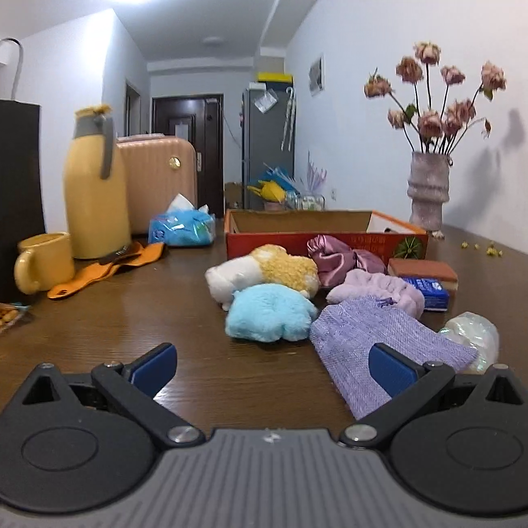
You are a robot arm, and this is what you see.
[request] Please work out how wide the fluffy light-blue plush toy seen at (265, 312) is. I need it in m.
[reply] It's about 0.082 metres across.
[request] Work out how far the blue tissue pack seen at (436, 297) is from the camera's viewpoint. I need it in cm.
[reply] 33.9 centimetres.
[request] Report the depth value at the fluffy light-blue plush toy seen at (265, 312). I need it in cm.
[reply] Maybe 28.6 centimetres.
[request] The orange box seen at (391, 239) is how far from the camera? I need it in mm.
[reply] Close to 449 millimetres.
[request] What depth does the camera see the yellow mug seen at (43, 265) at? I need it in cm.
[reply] Maybe 37.1 centimetres.
